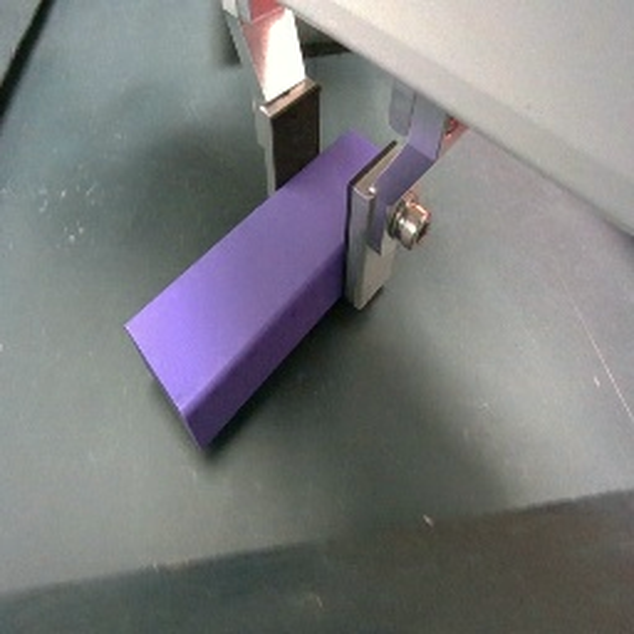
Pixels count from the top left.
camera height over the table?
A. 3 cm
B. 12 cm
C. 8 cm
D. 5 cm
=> B.
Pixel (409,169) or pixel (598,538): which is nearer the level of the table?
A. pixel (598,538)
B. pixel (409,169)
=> A.
